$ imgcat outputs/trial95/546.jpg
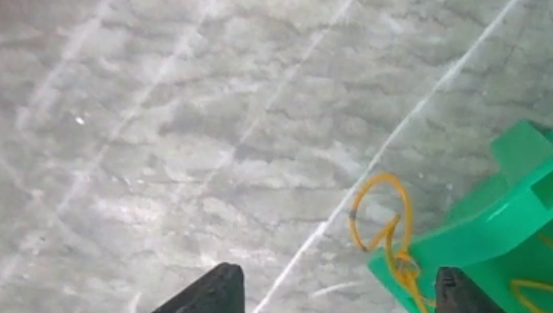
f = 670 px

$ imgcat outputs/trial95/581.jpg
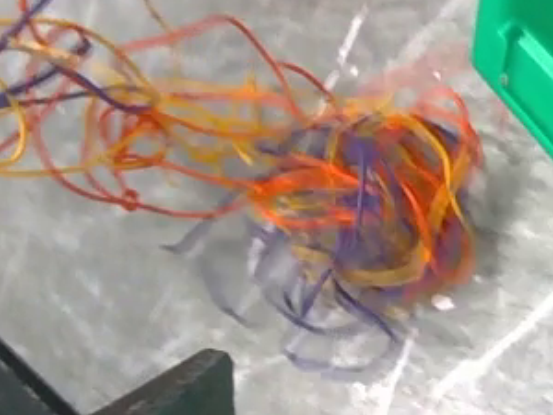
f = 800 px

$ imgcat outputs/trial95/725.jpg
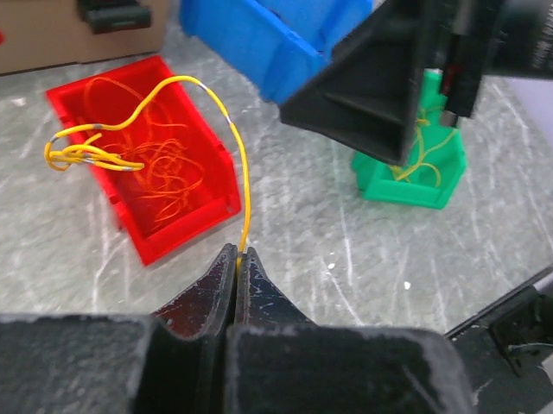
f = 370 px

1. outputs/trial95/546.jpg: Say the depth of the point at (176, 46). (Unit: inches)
9.1
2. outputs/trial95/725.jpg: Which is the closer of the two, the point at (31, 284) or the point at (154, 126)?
point at (31, 284)
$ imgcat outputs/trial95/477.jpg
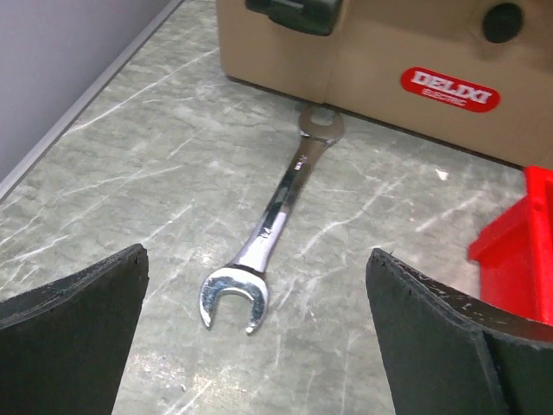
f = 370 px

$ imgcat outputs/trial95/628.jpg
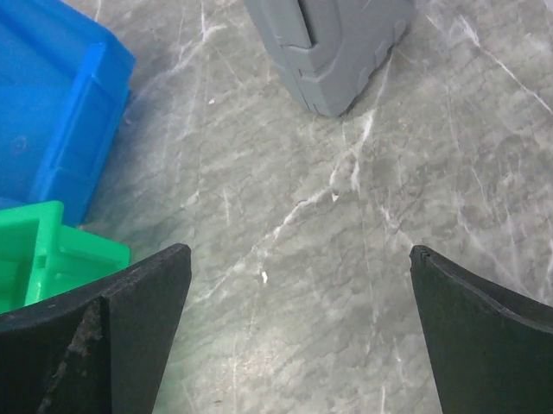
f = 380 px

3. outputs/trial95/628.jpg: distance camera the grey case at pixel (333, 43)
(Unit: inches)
8.2
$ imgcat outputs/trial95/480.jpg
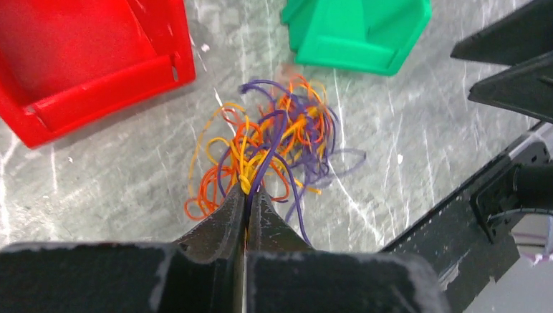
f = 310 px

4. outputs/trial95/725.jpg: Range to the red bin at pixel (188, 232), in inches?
14.7
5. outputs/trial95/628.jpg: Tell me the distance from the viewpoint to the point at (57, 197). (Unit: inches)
10.4
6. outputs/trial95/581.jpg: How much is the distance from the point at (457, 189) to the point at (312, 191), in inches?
2.1
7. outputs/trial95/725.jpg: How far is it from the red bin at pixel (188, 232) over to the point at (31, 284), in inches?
6.0
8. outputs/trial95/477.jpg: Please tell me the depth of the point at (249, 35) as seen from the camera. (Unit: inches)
12.4
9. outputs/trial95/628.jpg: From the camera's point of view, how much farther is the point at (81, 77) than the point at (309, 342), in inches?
1.9
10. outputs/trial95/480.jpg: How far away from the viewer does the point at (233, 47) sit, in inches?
11.2
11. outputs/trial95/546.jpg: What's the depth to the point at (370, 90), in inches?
8.7
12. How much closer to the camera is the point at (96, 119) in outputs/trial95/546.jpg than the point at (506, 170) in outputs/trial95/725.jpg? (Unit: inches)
14.9
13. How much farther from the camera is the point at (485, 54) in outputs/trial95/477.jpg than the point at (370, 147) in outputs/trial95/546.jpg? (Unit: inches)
1.6
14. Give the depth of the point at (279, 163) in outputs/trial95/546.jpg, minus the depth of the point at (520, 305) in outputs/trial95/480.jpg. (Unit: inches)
-7.3
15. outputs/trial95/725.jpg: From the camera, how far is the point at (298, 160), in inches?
19.3
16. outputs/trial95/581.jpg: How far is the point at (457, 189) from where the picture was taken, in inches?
10.7
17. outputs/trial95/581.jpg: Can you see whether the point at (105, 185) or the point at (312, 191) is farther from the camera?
point at (105, 185)
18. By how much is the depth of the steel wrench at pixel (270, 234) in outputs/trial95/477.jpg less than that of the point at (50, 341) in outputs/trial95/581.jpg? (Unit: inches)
4.7
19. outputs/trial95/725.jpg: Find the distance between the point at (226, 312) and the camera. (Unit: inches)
3.2
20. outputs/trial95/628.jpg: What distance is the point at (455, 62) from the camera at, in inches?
10.3
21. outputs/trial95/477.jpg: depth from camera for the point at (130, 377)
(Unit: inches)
9.0
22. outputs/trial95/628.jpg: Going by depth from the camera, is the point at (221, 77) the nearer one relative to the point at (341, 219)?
No
